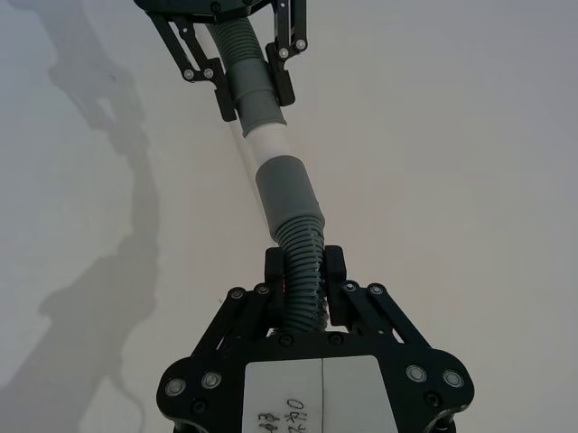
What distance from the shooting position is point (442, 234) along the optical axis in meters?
0.433

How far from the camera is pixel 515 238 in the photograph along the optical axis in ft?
1.395

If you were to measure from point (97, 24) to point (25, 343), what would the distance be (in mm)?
277

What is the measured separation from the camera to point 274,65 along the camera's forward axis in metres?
0.166

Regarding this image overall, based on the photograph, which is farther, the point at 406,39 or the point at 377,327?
the point at 406,39

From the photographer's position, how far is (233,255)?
372 mm

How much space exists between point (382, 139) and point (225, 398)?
0.417 m

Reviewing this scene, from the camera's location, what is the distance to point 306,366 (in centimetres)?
10.2

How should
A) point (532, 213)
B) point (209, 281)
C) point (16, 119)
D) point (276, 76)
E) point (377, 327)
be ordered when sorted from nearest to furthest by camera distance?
point (377, 327), point (276, 76), point (16, 119), point (209, 281), point (532, 213)

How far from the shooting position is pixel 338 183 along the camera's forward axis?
0.451 m

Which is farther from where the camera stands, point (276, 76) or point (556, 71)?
point (556, 71)

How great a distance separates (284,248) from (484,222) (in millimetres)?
363

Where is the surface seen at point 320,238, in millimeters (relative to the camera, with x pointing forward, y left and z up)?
(159, -13, -10)

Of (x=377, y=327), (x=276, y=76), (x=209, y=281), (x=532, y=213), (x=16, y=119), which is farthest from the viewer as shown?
(x=532, y=213)

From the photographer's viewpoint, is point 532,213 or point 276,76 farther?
point 532,213

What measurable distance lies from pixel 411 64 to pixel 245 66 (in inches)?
15.11

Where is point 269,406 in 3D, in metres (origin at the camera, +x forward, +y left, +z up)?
(0.091, 0.006, -0.049)

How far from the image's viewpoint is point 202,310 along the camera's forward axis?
313 millimetres

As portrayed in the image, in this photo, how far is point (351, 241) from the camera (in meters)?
0.435

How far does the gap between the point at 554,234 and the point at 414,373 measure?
1.430 feet

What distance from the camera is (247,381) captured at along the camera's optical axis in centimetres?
10.0

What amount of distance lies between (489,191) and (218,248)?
0.336 meters

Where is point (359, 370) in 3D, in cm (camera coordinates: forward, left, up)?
(10.1, -2.0, -4.4)
